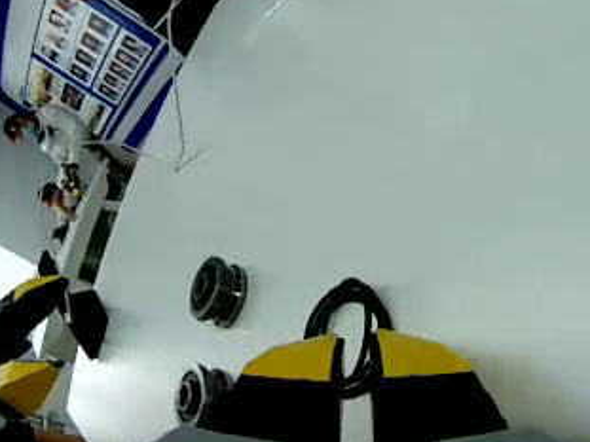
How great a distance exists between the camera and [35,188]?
3.448 metres

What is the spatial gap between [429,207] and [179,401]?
0.566 ft

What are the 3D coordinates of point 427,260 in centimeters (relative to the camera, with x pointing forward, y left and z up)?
(14.0, -4.7, -1.5)

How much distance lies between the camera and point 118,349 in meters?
0.428

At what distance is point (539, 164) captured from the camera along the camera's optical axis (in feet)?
0.372

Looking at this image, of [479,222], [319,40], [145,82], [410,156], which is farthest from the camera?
[145,82]

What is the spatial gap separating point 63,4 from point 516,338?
3336mm

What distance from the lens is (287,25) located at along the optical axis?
1.334 feet

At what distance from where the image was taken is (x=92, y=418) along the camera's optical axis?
43.9cm

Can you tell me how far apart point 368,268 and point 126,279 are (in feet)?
1.440

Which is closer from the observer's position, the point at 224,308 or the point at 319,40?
the point at 224,308

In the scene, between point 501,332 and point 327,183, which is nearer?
point 501,332

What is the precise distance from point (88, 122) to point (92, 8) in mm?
1380

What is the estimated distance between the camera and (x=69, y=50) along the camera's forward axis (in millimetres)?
2768

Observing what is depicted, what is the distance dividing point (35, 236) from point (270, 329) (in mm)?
4071

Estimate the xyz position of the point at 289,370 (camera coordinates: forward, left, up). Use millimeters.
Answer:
(90, 2, -35)

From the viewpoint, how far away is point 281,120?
298 mm

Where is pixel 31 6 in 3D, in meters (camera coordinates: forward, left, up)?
(2.373, 2.206, 1.529)

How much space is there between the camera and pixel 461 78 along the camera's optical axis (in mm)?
158

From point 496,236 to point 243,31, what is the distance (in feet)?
1.855

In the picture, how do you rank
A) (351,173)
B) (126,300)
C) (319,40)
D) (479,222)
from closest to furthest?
(479,222), (351,173), (319,40), (126,300)

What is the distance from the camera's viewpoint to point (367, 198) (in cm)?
18.2

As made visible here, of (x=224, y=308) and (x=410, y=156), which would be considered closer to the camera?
(x=410, y=156)
